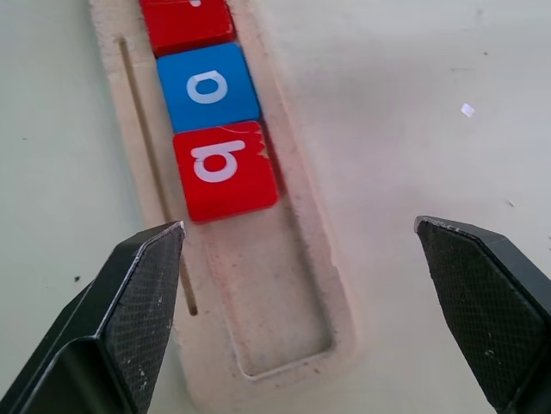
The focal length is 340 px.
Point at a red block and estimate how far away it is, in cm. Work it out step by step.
Location: (225, 166)
Edges: (216, 127), (236, 214)
Apparent span = √((236 − 216)² + (214 − 127)²) = 89 px
True span ≈ 3.1 cm
Depth = focal length × true span / apparent span = 340 × 3.1 / 89 = 11.8 cm
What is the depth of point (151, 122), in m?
0.121
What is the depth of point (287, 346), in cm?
11.2
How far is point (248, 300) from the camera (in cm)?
11.3
